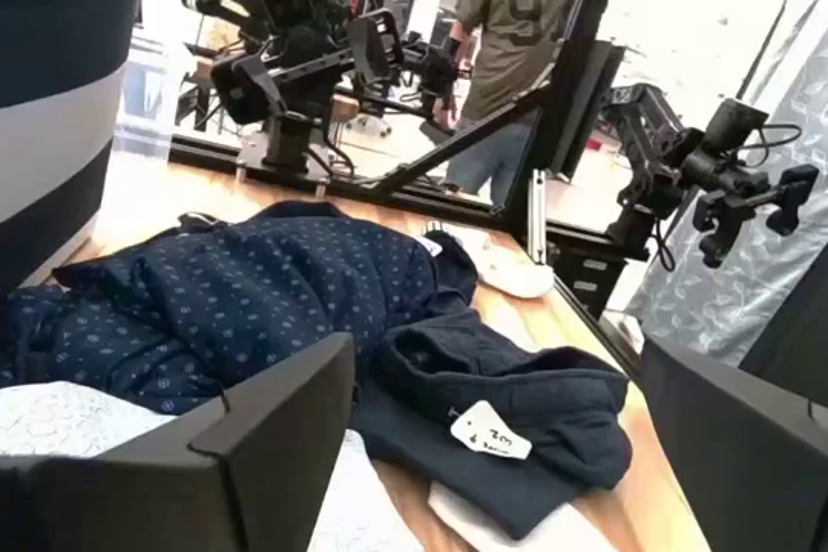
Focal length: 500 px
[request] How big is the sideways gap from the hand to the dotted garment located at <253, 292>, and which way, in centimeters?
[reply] Left: 13.9 cm
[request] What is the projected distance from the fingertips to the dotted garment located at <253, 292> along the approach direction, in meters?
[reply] 0.199 m
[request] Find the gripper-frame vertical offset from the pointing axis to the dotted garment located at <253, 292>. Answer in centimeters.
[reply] Down: 5.9 cm
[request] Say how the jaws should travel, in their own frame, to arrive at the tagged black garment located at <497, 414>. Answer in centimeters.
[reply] Right: 1.9 cm, then down: 15.0 cm, then forward: 19.7 cm
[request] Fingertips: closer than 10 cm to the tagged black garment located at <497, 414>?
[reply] No
